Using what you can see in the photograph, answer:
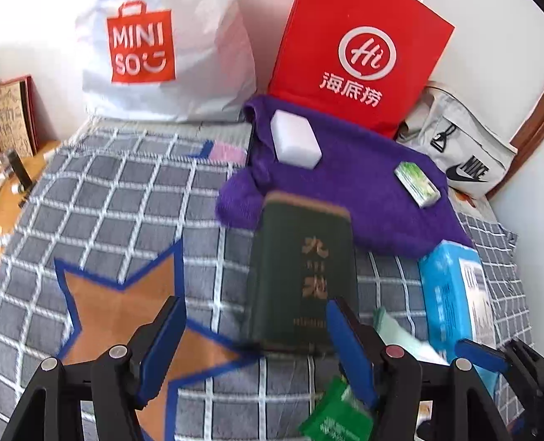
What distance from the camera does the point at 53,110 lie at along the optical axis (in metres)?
0.406

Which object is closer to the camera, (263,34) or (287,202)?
(287,202)

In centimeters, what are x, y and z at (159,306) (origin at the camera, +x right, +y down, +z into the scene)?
(-9.2, 7.1, 18.7)

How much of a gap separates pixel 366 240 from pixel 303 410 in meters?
0.179

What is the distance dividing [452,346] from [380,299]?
10.4 cm

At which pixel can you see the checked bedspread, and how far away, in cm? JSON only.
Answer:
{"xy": [94, 204], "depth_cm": 21.9}

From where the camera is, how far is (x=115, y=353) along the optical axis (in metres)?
0.066

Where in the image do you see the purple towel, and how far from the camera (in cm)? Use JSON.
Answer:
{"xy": [364, 179], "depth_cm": 35.2}

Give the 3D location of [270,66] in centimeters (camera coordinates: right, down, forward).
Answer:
(0.2, -24.9, 35.7)

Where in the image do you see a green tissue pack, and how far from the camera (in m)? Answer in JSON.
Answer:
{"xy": [416, 179], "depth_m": 0.350}

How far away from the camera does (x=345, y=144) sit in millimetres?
383

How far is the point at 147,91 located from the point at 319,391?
14.20 inches

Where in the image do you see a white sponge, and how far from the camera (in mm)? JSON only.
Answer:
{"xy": [296, 141], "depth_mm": 301}

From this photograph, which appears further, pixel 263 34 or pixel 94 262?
pixel 263 34

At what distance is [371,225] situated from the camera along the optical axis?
257 mm

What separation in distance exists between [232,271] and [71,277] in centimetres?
15.2

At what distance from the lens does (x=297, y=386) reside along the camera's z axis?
180 mm

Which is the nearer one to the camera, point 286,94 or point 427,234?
point 427,234

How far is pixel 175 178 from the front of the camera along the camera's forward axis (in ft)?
0.875

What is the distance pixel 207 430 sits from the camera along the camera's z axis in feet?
0.455

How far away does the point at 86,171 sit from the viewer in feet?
0.768
